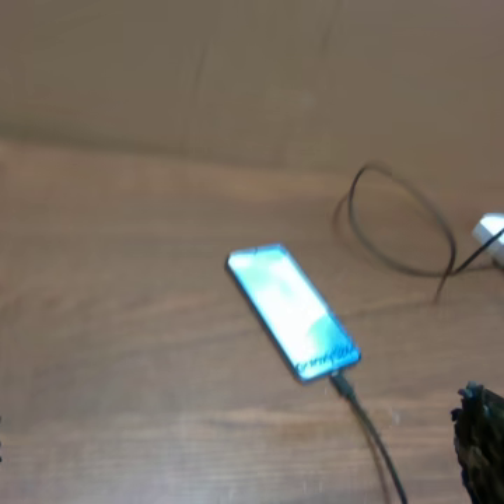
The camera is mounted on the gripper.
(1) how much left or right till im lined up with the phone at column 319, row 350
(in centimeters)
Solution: Something like 10.0 cm right.
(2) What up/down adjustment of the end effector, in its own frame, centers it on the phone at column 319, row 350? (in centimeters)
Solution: It's 19.9 cm down in the gripper's frame.
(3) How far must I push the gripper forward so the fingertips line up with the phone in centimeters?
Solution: Approximately 27.4 cm.
